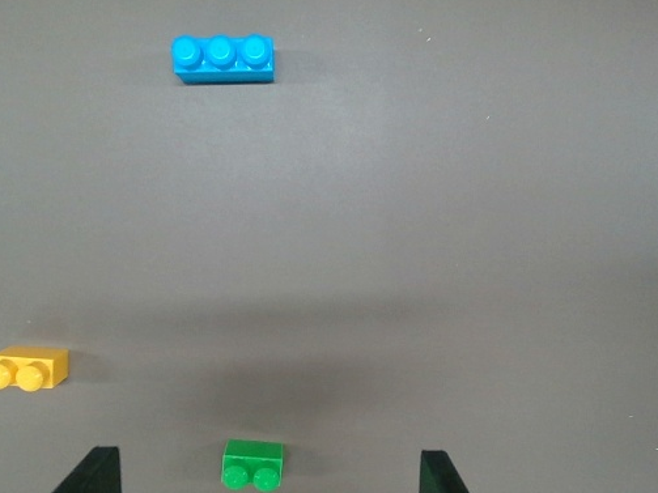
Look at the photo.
Q: Turn the image upside down: which of the green two-stud brick near (250, 462) or the block near (220, 59) would now appear higher?
A: the green two-stud brick
Q: If the block near (220, 59) were shoved to the left across the picture, would it head toward the middle or the edge?
A: the edge
Q: If you swept your eyes up from the bottom edge of the picture, which of the block near (220, 59) or the green two-stud brick near (250, 462) would you come to first?
A: the green two-stud brick
Q: Trimming one side off the image so that the block near (220, 59) is cut out, which side goes, the right or left?
A: left
